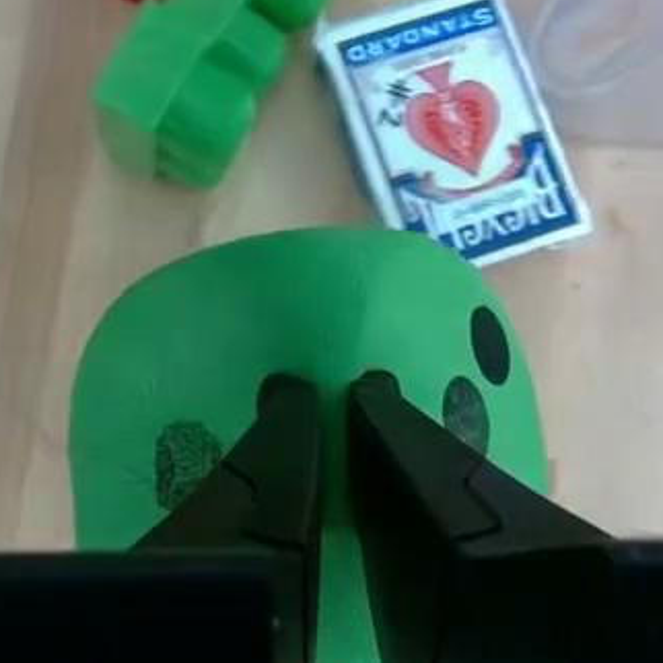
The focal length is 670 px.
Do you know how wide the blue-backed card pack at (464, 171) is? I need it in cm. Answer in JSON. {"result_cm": 6.6}
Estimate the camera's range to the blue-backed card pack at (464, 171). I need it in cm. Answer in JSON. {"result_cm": 22.3}
